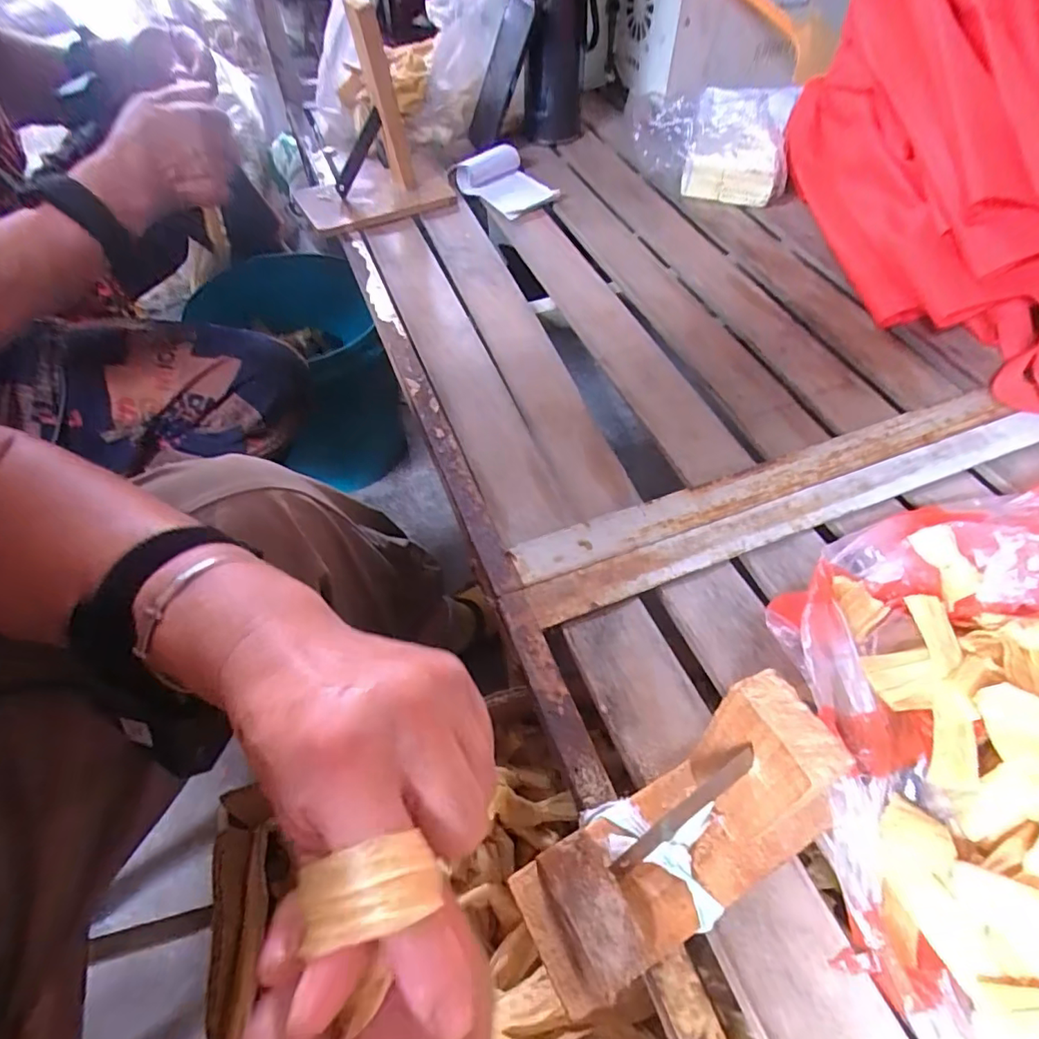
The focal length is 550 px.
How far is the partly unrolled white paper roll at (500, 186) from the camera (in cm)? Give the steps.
Endpoints: (454, 168), (558, 197)
True size ≈ 13.3 cm
Apparent size = sqrt((558 - 454)^2 + (197 - 168)^2) = 108 px
Distance from the camera = focal length * true size / apparent size = 550 * 13.3 / 108 = 67.7 cm
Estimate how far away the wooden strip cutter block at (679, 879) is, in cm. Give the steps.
Endpoints: (542, 962), (821, 722)
True size ≈ 15.7 cm
Apparent size = sqrt((821 - 542)^2 + (962 - 722)^2) = 368 px
Distance from the camera = focal length * true size / apparent size = 550 * 15.7 / 368 = 23.5 cm
